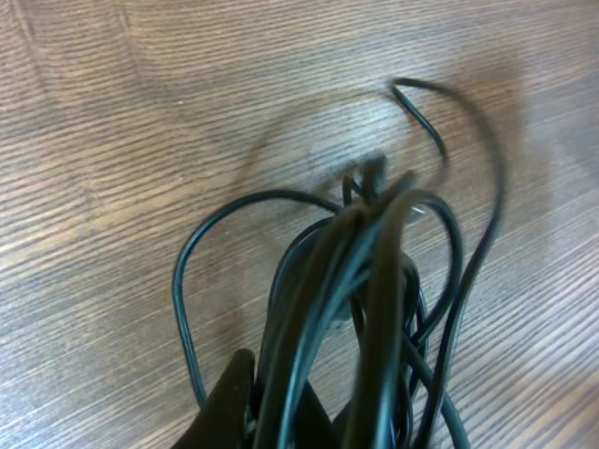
the point at x=104, y=415 camera distance (metres)	0.165
further back: the point at x=217, y=171 or the point at x=571, y=164	point at x=571, y=164
lens-to-point at x=66, y=214 distance (metres)	0.156
more distant of the point at x=467, y=160 / the point at x=141, y=403	point at x=467, y=160
